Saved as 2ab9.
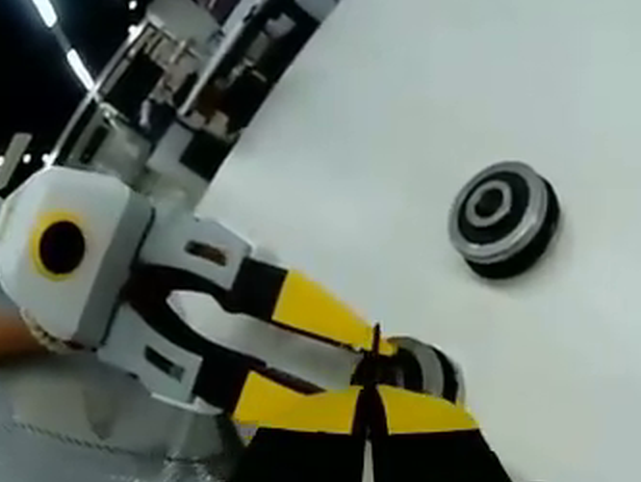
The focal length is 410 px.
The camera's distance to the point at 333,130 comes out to 33.9 cm.
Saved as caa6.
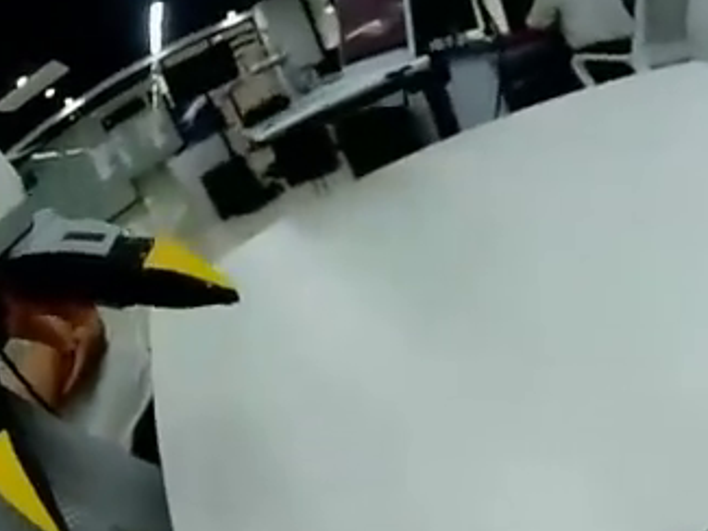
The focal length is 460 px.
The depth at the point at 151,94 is 463.6 cm.
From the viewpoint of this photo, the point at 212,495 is 21.2 cm away.
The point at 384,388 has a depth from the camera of 23.3 cm.
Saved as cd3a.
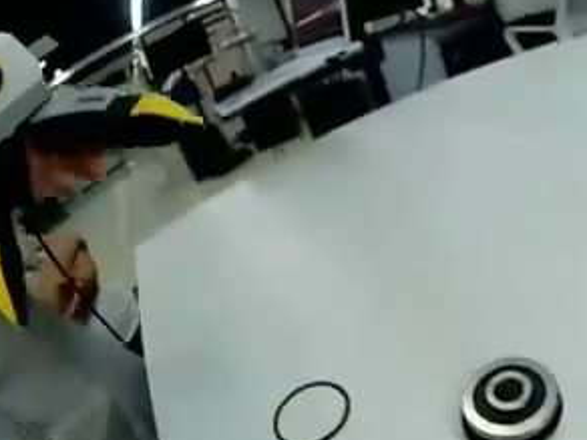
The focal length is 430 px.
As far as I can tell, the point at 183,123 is 22.0 cm from the camera.
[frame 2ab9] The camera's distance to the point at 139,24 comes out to 440.8 cm.
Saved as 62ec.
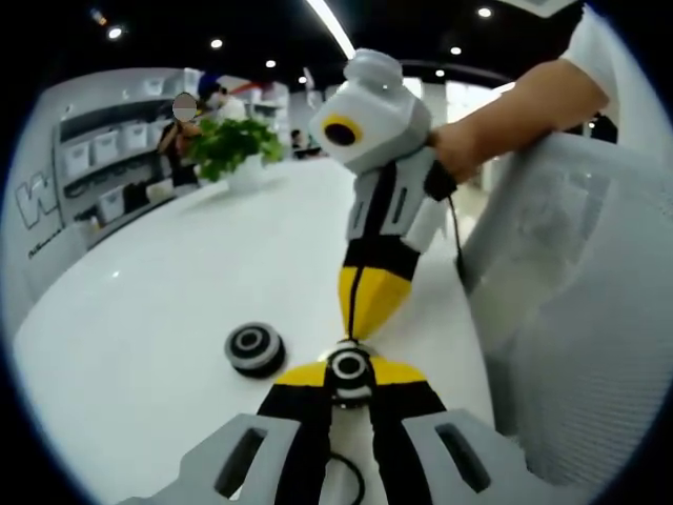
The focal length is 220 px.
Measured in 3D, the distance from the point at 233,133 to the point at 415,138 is 69.6 cm.
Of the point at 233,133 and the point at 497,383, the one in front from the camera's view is the point at 497,383.
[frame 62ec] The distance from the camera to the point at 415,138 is 12.3 cm.
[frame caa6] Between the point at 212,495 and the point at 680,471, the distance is 22.0 cm.
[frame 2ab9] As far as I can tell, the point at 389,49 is 34.1 cm from the camera.
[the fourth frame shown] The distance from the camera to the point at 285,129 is 383.4 cm.
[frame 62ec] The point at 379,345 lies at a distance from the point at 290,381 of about 8.6 cm.
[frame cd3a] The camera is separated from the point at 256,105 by 68.2 cm.
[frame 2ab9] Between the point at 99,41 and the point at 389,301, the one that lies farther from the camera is the point at 99,41.
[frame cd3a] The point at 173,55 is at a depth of 347.5 cm.
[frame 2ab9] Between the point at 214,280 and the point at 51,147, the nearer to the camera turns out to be the point at 214,280.
